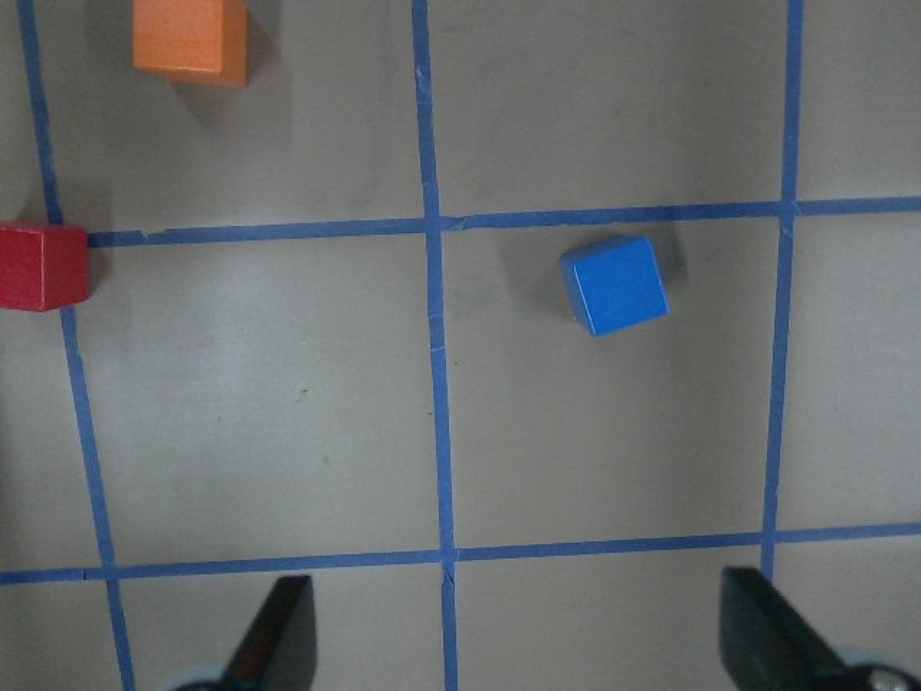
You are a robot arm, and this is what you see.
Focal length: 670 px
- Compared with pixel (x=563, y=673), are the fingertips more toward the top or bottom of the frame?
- top
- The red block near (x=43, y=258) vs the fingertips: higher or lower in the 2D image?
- higher
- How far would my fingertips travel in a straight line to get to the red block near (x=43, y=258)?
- approximately 0.362 metres
